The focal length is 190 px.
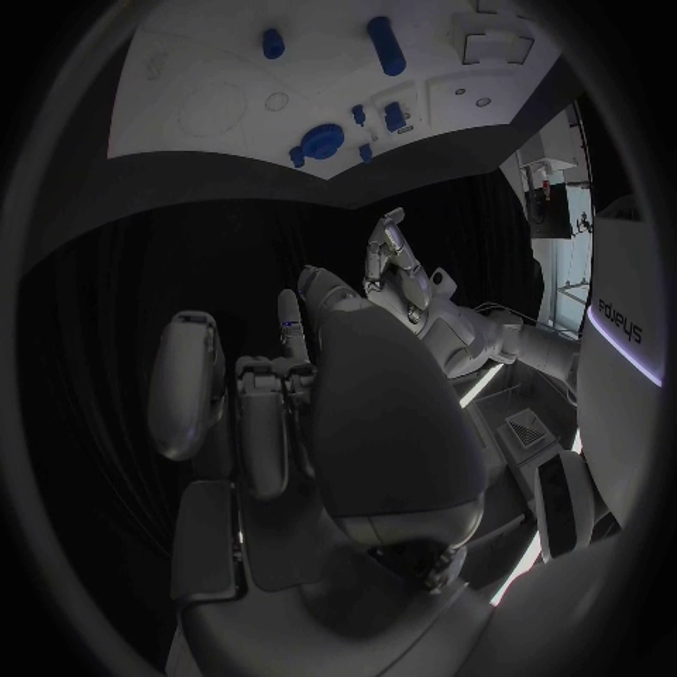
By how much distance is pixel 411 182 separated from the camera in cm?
54.6

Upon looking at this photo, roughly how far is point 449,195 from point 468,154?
2.782ft

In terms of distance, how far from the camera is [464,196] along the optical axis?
980 millimetres

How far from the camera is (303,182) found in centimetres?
35.9

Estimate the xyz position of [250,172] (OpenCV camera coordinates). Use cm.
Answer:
(-13.3, -20.8, 23.5)

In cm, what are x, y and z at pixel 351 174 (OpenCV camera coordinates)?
(4.1, -31.6, 38.7)

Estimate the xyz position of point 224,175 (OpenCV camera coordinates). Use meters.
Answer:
(-0.162, -0.192, 0.210)

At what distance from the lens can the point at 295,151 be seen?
21.7cm

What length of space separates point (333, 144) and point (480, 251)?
136.7cm

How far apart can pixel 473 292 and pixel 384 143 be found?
1.204 m

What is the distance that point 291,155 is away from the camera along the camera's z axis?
0.223 m

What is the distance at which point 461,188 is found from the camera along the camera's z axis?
97.1cm

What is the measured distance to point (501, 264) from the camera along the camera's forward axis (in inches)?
41.15

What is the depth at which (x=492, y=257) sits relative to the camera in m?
1.049

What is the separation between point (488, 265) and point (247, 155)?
4.979 feet

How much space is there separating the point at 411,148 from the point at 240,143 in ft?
1.071

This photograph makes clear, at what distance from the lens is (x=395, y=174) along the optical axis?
447mm

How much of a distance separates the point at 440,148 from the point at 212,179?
1.461 ft
